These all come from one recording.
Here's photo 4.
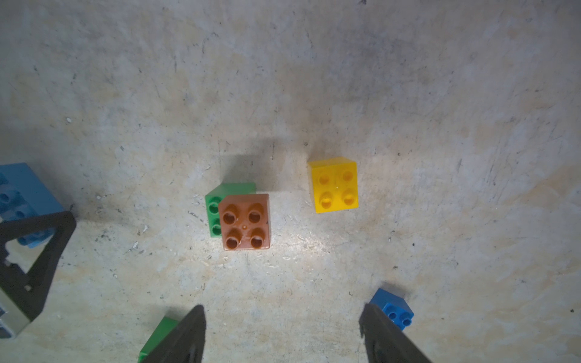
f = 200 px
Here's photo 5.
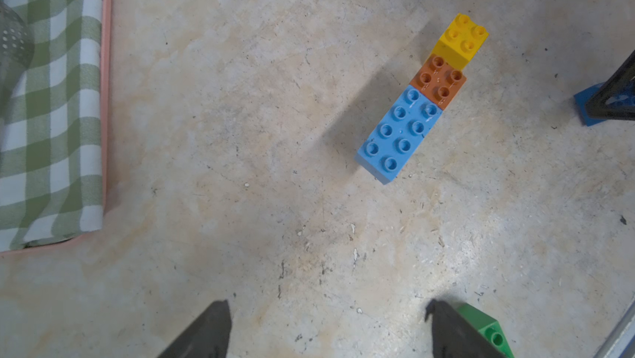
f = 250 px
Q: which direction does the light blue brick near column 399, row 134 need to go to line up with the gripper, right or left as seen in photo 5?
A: Left
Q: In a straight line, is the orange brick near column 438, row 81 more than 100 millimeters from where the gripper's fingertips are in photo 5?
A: Yes
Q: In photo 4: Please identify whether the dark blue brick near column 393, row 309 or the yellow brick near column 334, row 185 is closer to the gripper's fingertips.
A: The yellow brick
